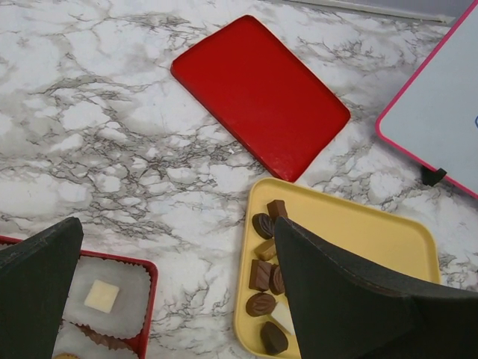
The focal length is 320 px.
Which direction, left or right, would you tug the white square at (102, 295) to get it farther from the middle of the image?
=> left
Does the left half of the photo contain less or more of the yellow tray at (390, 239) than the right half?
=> less
